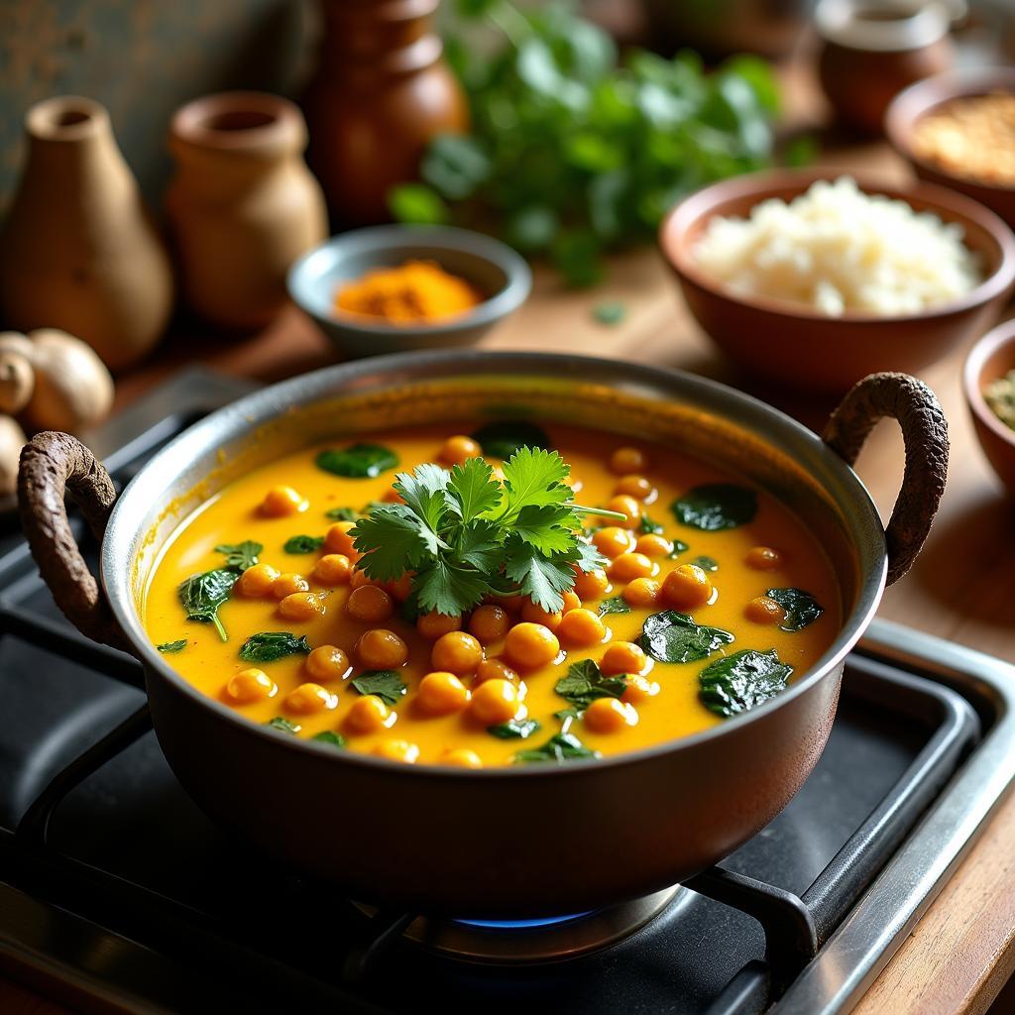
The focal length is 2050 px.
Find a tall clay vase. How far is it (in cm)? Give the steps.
Pixel: (241, 205)
Edge pixels: (239, 329), (243, 91)
Size in pixels = √((243 - 239)² + (329 - 91)²) = 238 px
True size ≈ 10.3 cm
Depth = focal length × true size / size in pixels = 2050 × 10.3 / 238 = 88.7 cm
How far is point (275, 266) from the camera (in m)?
0.901
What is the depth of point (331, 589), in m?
0.657
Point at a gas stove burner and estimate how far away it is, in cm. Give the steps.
Pixel: (538, 931)
Edge pixels: (362, 910), (678, 903)
Size in pixels = √((678 - 362)² + (910 - 903)²) = 316 px
True size ≈ 9.3 cm
Depth = focal length × true size / size in pixels = 2050 × 9.3 / 316 = 60.3 cm
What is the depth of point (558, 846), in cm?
53.7
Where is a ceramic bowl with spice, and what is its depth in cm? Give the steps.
Pixel: (408, 288)
Edge pixels: (290, 292), (530, 282)
Size in pixels = √((530 - 290)² + (292 - 282)²) = 240 px
True size ≈ 10.5 cm
Depth = focal length × true size / size in pixels = 2050 × 10.5 / 240 = 89.7 cm
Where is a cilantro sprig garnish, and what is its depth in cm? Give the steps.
Pixel: (481, 532)
Edge pixels: (353, 542), (623, 515)
Size in pixels = √((623 - 353)² + (542 - 515)²) = 271 px
True size ≈ 8.2 cm
Depth = focal length × true size / size in pixels = 2050 × 8.2 / 271 = 62.0 cm
